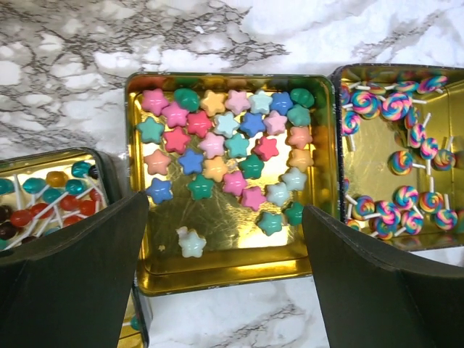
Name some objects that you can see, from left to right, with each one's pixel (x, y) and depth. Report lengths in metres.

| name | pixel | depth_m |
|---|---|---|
| star-shaped candy | [150, 130] | 0.245 |
| star-shaped candy | [154, 101] | 0.247 |
| star-shaped candy | [156, 162] | 0.249 |
| star-shaped candy | [159, 191] | 0.248 |
| star-shaped candy | [177, 141] | 0.250 |
| star-shaped candy | [191, 162] | 0.253 |
| star-shaped candy | [201, 187] | 0.256 |
| star-shaped candy | [212, 144] | 0.258 |
| star-shaped candy | [225, 123] | 0.257 |
| gold metal tray | [237, 251] | 0.272 |
| star-shaped candy | [237, 146] | 0.260 |
| star-shaped candy | [238, 102] | 0.259 |
| star-shaped candy | [252, 197] | 0.262 |
| star-shaped candy | [259, 102] | 0.262 |
| star-shaped candy | [266, 148] | 0.264 |
| star-shaped candy | [270, 223] | 0.270 |
| star-shaped candy | [275, 123] | 0.265 |
| star-shaped candy | [278, 193] | 0.270 |
| star-shaped candy | [282, 102] | 0.269 |
| star-shaped candy | [300, 136] | 0.273 |

